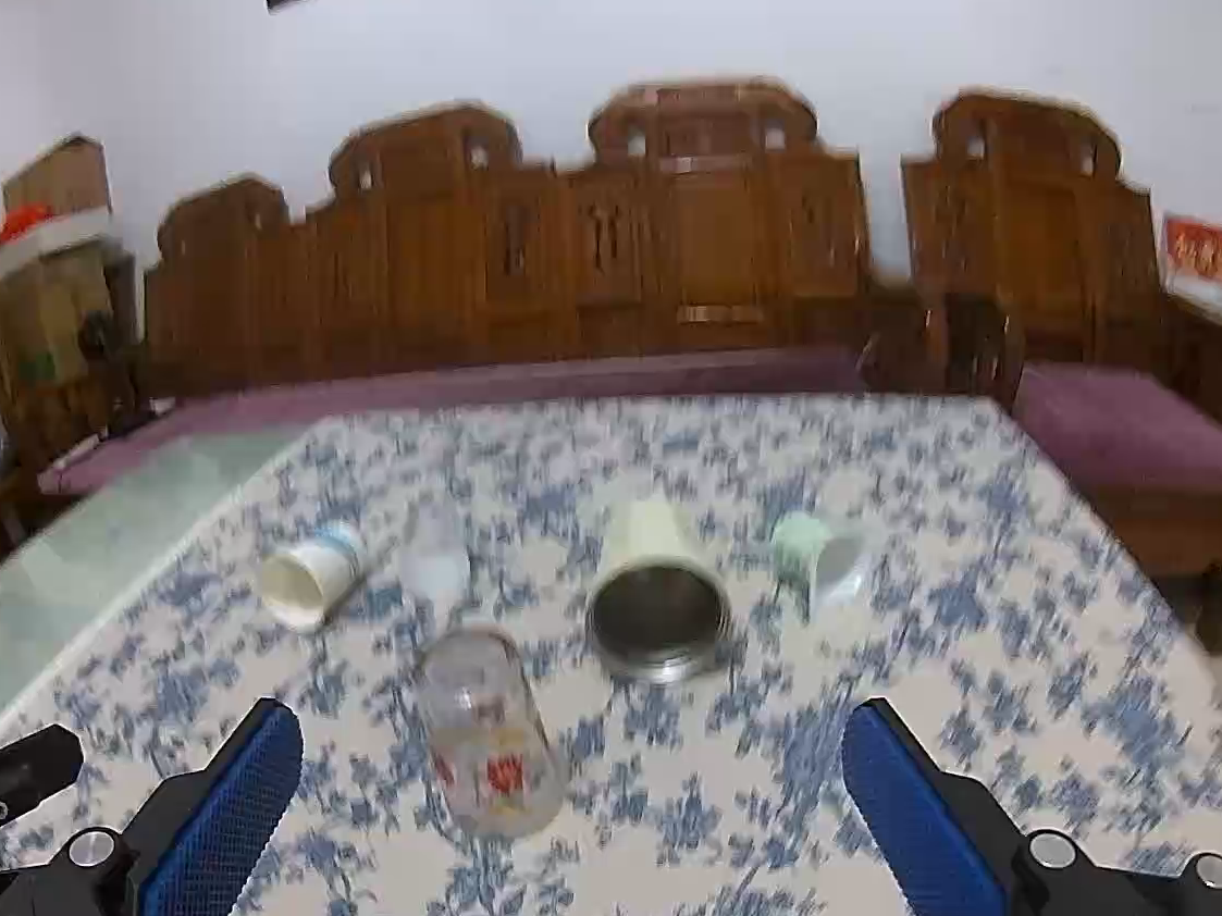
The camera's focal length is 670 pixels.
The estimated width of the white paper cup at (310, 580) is 6.5 cm.
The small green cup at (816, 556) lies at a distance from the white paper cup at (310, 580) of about 38.4 cm.
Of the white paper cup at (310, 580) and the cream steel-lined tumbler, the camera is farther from the white paper cup.
